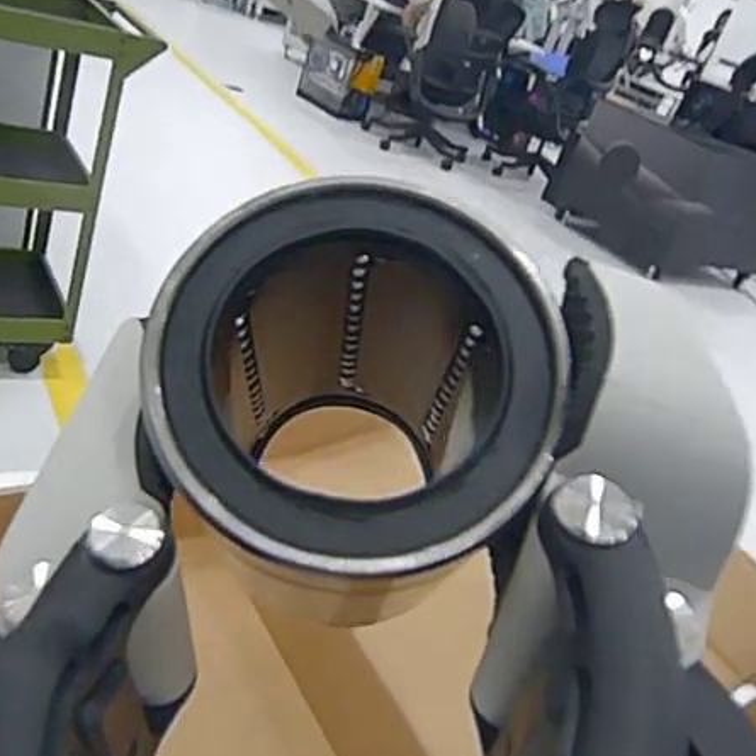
I'm curious how wide the large black-ringed bearing @ (398, 537) is. In cm, please.
Answer: about 5.1 centimeters
Looking at this photo, what's the depth of the large black-ringed bearing @ (398, 537) (cm)?
Answer: about 9.1 centimeters
